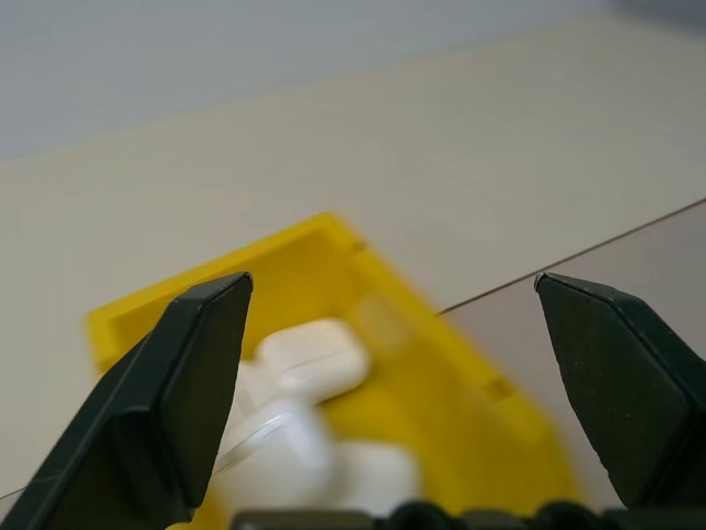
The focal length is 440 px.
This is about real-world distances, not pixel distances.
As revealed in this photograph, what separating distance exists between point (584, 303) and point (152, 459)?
0.263ft

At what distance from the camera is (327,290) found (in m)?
0.230

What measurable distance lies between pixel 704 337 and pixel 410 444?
187 mm

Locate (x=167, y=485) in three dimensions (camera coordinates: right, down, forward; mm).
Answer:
(-28, 33, 65)

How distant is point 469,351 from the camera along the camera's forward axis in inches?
6.09

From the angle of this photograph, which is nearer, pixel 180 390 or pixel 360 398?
pixel 180 390

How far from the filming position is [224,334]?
0.083 metres

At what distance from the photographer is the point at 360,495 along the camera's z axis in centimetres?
16.8

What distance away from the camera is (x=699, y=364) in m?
0.064

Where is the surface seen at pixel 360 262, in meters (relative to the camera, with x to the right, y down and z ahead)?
(0.003, -0.003, 0.195)

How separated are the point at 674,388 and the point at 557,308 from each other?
1.35 inches

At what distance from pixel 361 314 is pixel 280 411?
58 mm

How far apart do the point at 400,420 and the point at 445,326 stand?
0.072 m

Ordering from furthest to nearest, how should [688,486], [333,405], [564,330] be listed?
[333,405] > [564,330] > [688,486]

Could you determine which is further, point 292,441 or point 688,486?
point 292,441

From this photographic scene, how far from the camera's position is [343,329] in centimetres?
22.9

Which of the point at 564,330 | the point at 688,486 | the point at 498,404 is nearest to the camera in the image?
the point at 688,486

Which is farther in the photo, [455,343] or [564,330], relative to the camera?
[455,343]

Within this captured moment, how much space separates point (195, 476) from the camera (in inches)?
2.77

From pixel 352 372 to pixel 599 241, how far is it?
0.226m

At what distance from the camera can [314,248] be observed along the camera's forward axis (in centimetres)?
22.1

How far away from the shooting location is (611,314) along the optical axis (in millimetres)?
76

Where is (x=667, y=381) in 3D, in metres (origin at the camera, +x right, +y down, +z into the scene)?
(0.047, 0.017, 0.063)
